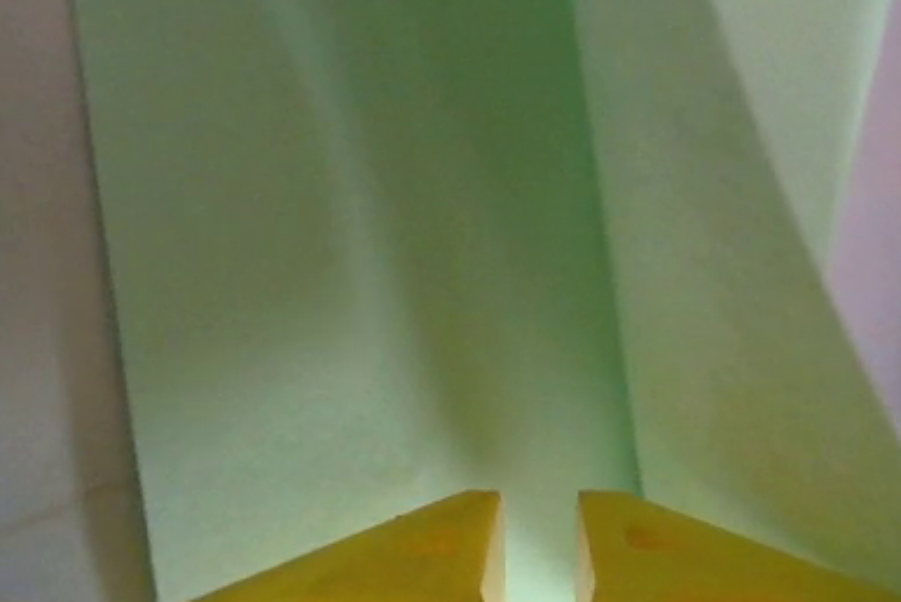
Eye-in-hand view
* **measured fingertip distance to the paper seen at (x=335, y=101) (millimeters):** 50
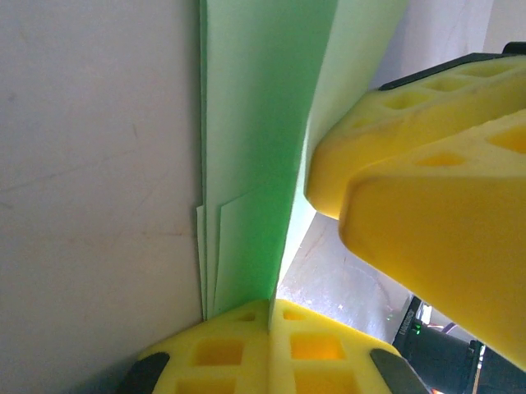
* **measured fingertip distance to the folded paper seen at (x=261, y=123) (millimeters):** 55
